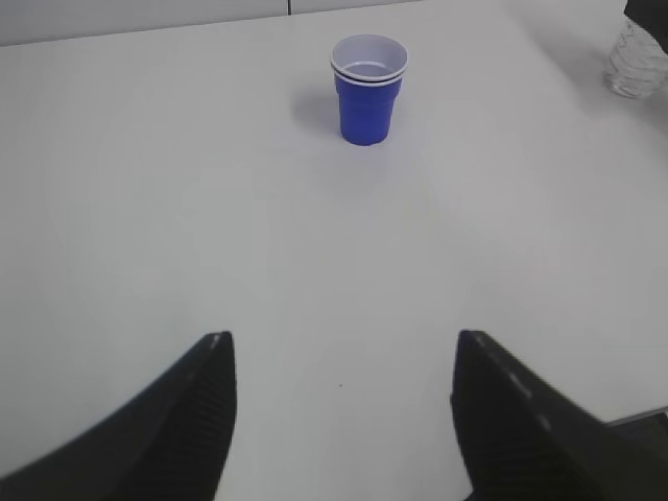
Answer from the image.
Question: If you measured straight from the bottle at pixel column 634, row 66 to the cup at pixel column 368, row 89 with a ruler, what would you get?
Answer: around 305 mm

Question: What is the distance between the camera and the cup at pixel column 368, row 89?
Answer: around 458 mm

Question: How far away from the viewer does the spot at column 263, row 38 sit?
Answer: around 644 mm

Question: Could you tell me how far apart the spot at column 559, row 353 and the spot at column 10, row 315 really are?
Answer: around 416 mm

